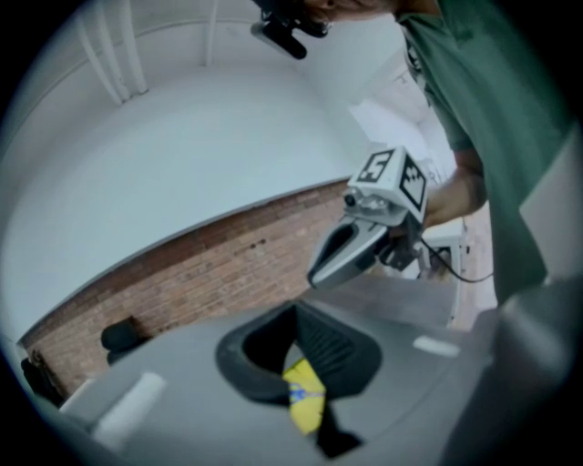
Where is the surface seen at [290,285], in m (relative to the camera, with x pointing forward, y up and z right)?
(0.873, -0.349, -0.035)

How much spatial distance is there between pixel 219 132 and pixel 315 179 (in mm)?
702

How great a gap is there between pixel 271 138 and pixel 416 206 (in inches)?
38.20

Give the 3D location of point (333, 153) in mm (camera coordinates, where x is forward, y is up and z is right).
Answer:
(1020, 661, 318)

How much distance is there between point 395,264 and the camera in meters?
0.165

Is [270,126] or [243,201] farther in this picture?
[270,126]

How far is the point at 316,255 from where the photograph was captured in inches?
6.78

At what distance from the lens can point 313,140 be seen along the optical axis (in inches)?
37.67

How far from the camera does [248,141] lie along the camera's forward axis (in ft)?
2.456

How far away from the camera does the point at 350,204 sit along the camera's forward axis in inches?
6.91

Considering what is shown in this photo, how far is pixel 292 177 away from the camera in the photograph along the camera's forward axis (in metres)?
0.832

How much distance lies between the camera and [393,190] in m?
0.110

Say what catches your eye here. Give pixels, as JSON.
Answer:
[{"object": "yellow box", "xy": [305, 405]}]

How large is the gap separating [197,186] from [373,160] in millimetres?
778

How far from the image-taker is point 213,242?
2.389ft

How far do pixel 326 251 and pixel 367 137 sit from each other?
1.249m

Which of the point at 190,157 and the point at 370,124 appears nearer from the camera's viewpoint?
the point at 190,157
